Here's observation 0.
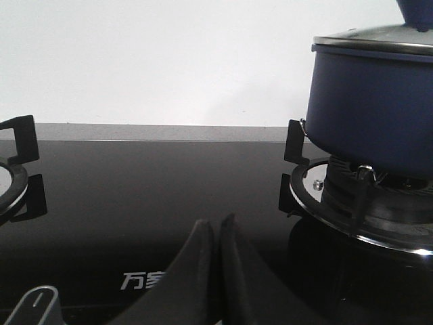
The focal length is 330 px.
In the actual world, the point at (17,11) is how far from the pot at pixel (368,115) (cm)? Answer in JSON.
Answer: {"answer_cm": 48.2}
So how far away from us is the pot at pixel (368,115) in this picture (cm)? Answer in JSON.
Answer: {"answer_cm": 24.2}
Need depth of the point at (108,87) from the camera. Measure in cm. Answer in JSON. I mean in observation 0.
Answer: {"answer_cm": 52.1}
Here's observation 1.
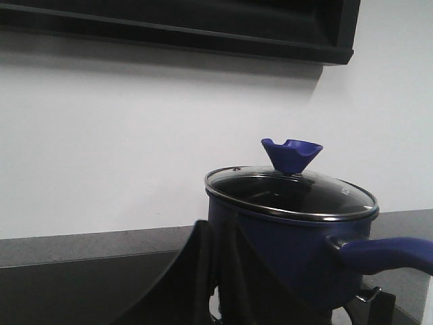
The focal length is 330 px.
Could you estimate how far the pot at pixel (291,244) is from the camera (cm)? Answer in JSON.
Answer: {"answer_cm": 26.4}
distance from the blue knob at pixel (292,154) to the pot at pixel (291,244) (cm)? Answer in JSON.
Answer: {"answer_cm": 8.6}
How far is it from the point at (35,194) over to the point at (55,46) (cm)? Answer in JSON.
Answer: {"answer_cm": 22.3}
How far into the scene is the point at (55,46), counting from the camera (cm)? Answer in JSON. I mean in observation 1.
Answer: {"answer_cm": 48.8}
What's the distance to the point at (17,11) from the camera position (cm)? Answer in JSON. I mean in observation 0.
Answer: {"answer_cm": 46.9}
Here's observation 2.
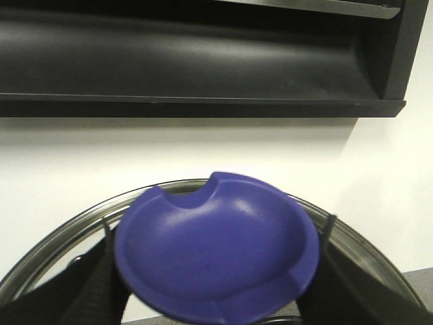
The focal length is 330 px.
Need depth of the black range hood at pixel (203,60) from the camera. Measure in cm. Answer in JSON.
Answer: {"answer_cm": 38.7}
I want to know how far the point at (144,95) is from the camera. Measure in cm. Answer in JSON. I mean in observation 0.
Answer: {"answer_cm": 53.3}
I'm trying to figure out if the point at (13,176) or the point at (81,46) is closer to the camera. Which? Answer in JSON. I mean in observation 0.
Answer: {"answer": "point at (13,176)"}
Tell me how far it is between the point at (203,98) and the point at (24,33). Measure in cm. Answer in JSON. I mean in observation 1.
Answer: {"answer_cm": 28.1}
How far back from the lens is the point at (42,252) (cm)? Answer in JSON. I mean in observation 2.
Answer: {"answer_cm": 18.4}
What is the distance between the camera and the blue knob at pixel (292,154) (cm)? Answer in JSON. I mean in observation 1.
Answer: {"answer_cm": 31.1}
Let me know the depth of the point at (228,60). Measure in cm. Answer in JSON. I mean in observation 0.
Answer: {"answer_cm": 53.3}
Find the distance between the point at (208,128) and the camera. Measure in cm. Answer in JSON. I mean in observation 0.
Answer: {"answer_cm": 54.9}
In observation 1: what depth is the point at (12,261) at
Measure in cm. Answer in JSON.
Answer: {"answer_cm": 44.4}
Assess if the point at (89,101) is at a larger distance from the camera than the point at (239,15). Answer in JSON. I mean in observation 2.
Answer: {"answer": false}
